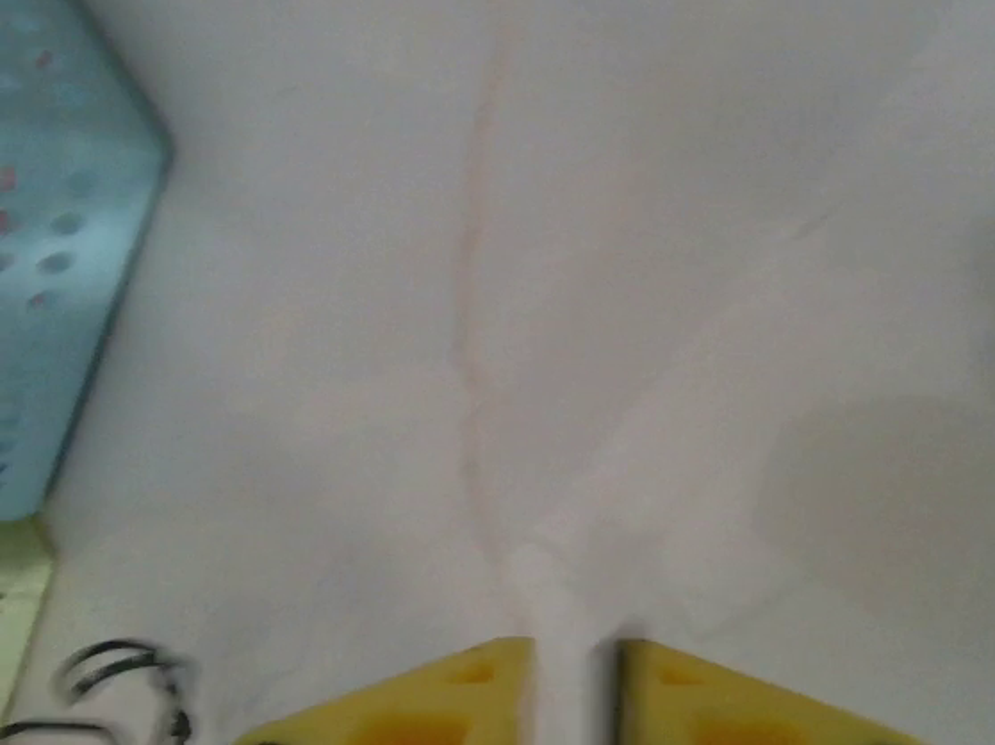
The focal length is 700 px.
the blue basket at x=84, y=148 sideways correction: 12.7 cm left
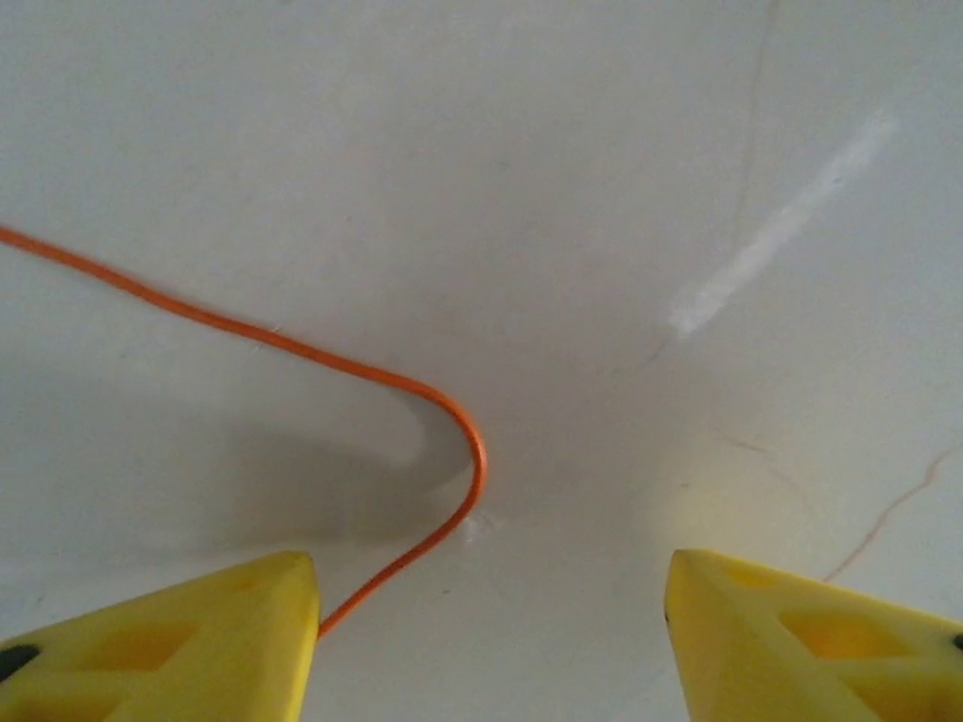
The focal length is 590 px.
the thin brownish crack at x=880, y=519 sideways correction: 6.8 cm right
